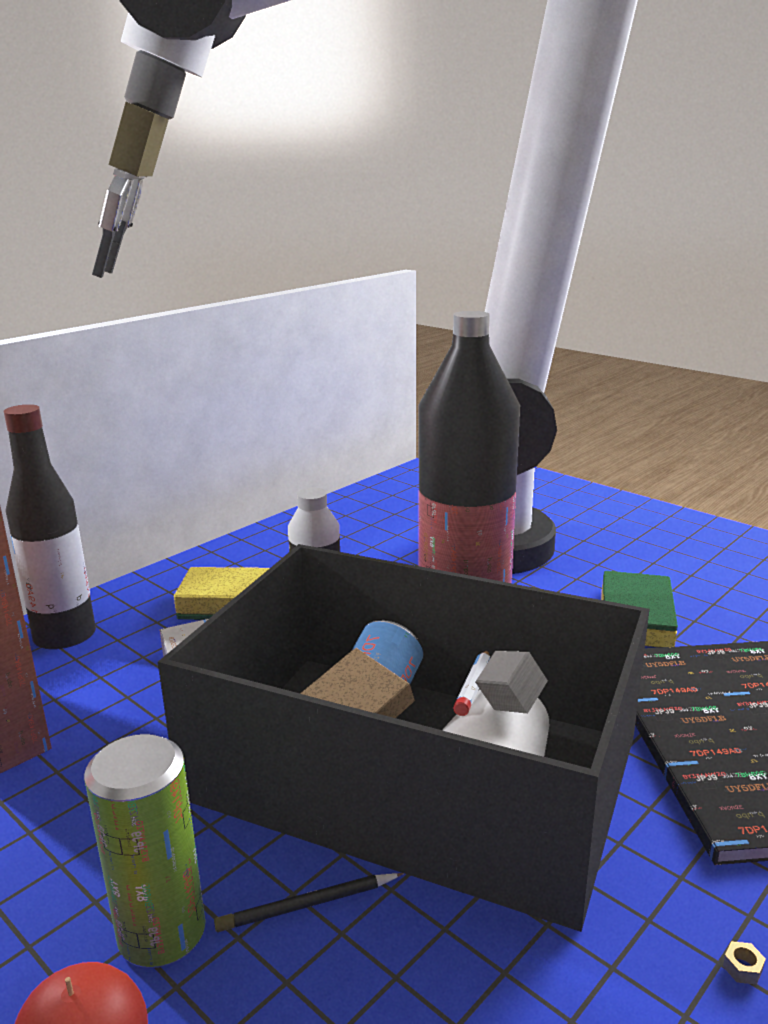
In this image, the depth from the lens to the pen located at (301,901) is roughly 0.541 m.
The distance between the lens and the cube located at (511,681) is 0.565 m.
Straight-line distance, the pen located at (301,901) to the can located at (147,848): 0.123 m.
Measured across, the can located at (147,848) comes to 0.051 m.
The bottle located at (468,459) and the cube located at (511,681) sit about 0.220 m from each other.
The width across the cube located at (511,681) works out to 0.040 m.
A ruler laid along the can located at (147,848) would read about 0.138 m.
